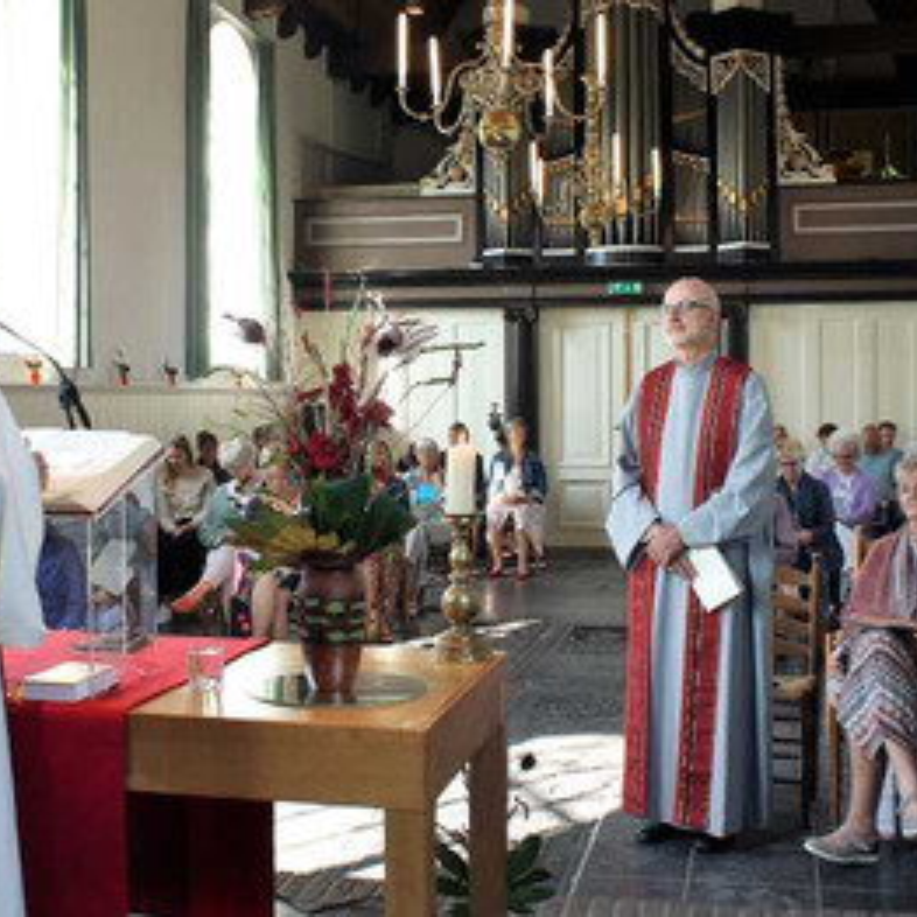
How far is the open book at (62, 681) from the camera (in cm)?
248.6
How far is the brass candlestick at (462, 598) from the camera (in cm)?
280.3
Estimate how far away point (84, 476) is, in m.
2.627
